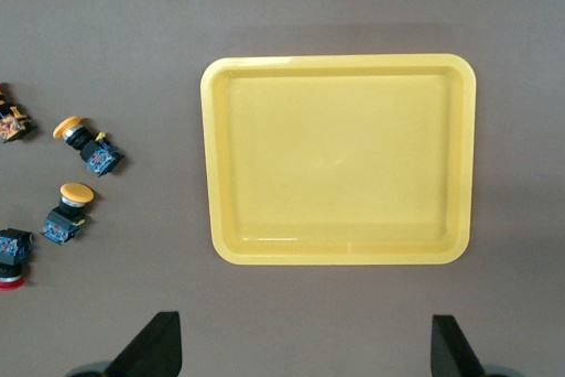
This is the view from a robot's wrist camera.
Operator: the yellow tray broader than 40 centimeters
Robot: no
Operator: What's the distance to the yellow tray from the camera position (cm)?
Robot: 55.9 centimeters
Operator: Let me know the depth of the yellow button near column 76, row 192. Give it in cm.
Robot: 55.4 centimeters
